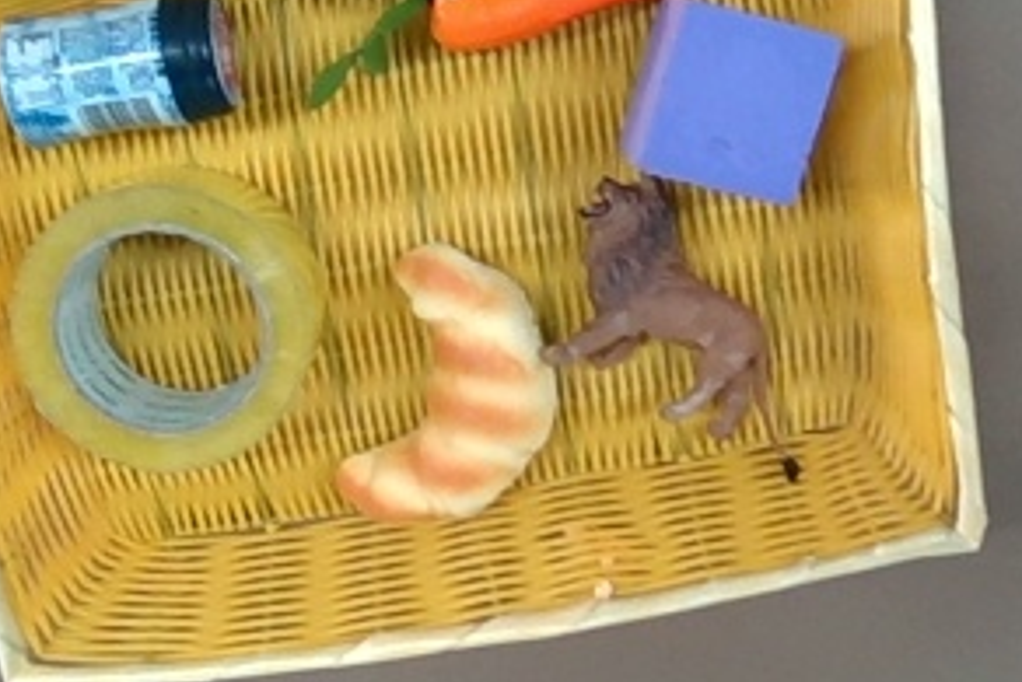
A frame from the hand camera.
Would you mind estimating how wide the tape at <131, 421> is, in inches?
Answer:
4.7 inches
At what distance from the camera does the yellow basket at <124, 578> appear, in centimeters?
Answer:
54.9 centimeters
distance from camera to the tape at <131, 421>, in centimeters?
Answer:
51.4 centimeters
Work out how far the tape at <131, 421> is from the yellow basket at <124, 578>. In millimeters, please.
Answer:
76 millimeters
